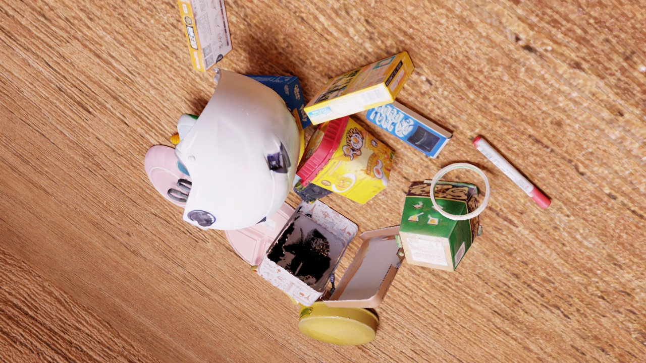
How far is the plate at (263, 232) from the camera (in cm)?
104.0
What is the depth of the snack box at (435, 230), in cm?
74.3
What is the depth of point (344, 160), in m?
0.677
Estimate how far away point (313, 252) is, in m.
0.796
